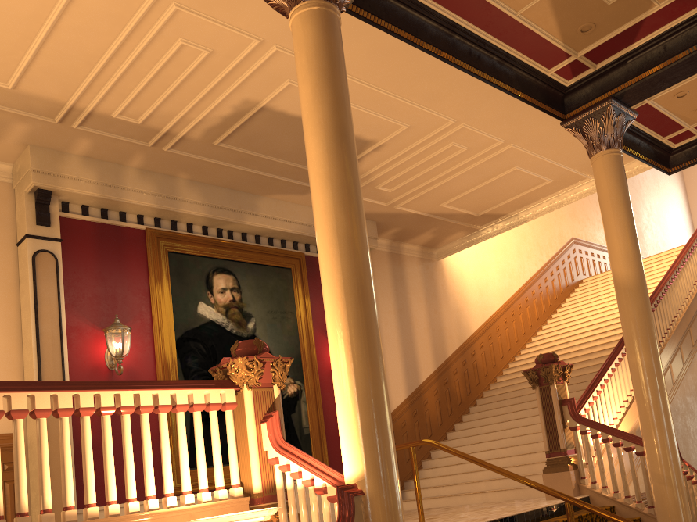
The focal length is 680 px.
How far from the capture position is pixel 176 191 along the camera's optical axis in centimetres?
932

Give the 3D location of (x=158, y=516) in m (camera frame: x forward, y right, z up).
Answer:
(4.45, -1.24, -1.69)

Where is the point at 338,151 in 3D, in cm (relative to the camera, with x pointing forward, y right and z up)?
(476, -7, 71)

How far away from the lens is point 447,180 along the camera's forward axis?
1037 cm

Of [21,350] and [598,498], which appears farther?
[21,350]

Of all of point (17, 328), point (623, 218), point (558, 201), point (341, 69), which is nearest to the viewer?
point (341, 69)

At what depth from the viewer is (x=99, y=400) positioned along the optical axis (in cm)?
453

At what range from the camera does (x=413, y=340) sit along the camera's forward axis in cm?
1229

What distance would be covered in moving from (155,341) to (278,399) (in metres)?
3.96

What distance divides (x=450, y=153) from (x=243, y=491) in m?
5.98

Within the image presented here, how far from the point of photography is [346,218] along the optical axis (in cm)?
460

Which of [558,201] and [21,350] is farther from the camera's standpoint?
[558,201]

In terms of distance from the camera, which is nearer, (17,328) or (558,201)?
(17,328)

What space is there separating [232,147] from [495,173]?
394cm

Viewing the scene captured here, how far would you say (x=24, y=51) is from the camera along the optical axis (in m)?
6.81

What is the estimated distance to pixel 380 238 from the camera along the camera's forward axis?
12434 millimetres

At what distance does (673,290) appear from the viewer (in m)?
11.3

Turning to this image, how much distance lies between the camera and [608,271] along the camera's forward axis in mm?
16597

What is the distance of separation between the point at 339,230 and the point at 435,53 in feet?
9.54

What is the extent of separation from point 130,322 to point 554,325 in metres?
9.67

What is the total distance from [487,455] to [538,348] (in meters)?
4.26

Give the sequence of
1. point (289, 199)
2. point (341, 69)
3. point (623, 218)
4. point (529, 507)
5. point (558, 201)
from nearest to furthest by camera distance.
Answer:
point (341, 69) < point (529, 507) < point (623, 218) < point (289, 199) < point (558, 201)

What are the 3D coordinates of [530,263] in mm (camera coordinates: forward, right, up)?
(15704, 4237, -46)
